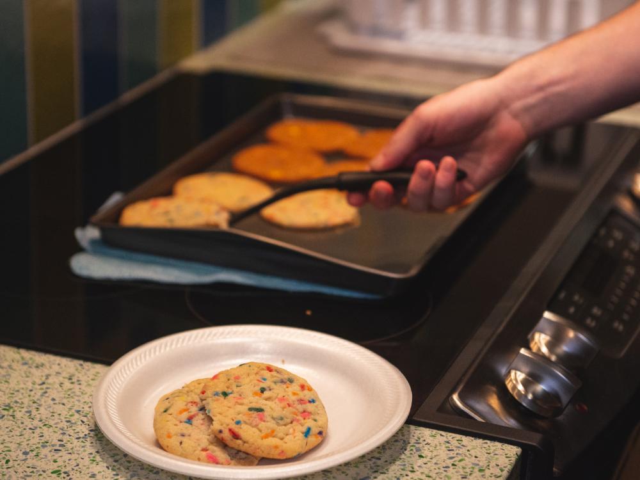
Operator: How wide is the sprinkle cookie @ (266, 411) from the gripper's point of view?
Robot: 79 mm
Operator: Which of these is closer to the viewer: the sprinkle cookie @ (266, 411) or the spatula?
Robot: the sprinkle cookie
